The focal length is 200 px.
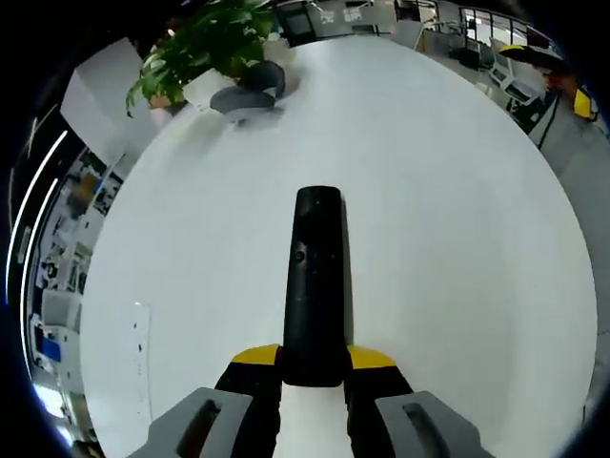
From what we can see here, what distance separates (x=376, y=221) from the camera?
6.13 inches

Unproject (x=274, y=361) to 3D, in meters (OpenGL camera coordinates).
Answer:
(-0.019, -0.056, -0.084)

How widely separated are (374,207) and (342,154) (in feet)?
0.254

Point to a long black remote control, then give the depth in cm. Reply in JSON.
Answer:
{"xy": [315, 277], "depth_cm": 13.2}

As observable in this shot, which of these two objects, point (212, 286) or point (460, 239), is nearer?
point (460, 239)

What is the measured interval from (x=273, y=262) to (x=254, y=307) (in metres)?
0.040

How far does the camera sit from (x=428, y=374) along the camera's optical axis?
0.099 m

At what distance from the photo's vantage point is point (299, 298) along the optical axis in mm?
117

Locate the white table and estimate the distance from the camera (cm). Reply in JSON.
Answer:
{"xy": [447, 210], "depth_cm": 14.3}

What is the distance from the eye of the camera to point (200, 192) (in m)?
0.239

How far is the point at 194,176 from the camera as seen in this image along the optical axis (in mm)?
266

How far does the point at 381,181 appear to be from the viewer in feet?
0.561

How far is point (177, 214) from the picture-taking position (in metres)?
0.237

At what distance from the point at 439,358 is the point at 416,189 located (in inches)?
5.46

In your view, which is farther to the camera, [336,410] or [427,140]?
[427,140]

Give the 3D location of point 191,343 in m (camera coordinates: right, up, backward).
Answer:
(-0.119, -0.094, -0.150)

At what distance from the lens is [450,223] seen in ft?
0.453

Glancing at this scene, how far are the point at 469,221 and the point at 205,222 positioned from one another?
269mm

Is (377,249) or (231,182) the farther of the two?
(231,182)
